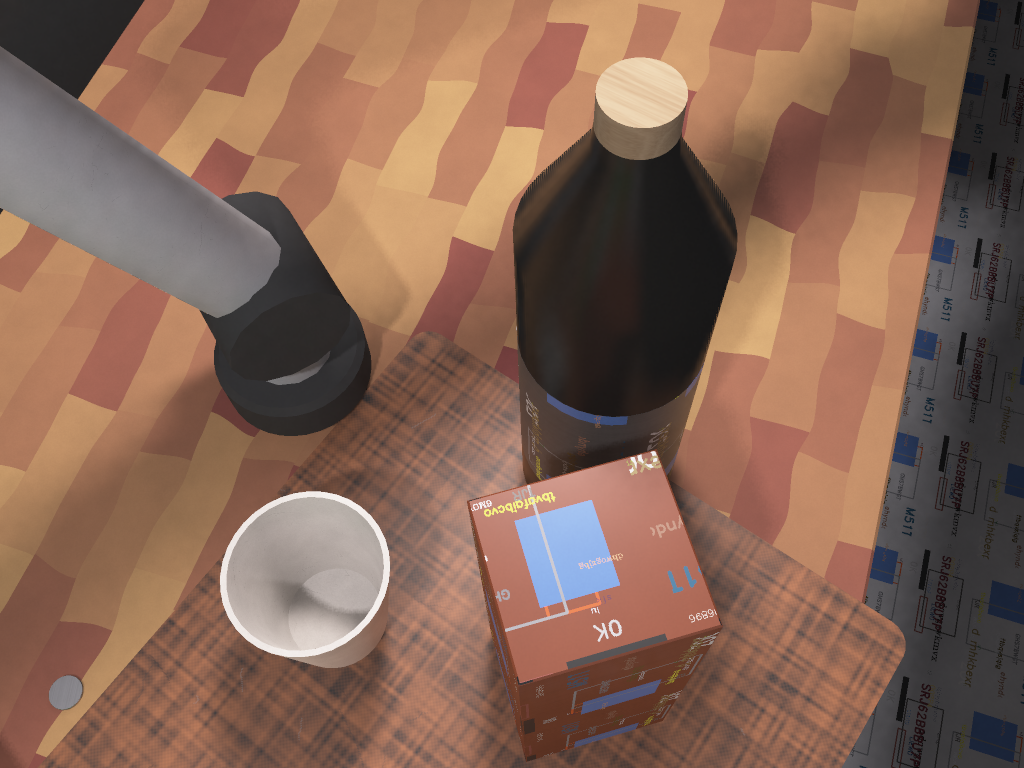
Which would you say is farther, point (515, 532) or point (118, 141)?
point (118, 141)

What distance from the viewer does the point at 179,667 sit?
0.568 meters

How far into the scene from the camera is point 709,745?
543mm

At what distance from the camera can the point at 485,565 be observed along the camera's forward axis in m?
0.377

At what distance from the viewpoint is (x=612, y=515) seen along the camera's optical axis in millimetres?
384

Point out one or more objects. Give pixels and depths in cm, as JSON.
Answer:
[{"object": "box", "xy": [592, 601], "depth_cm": 37.0}, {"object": "cup", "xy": [309, 579], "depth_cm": 58.4}]

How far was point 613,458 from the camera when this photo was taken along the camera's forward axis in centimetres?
50.1

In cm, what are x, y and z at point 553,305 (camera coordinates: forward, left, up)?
(39.5, -1.6, 3.0)

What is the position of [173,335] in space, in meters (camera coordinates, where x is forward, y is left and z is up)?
(0.663, 0.215, 0.031)

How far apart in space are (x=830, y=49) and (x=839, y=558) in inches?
15.12

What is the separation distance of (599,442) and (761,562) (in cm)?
16.0

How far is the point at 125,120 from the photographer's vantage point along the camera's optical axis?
74.4 cm

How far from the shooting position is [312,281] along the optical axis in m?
0.528

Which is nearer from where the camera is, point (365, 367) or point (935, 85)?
point (365, 367)

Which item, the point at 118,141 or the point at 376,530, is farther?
the point at 376,530

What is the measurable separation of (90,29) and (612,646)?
0.744 metres

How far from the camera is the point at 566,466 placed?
524 millimetres

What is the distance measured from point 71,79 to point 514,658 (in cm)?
71.0
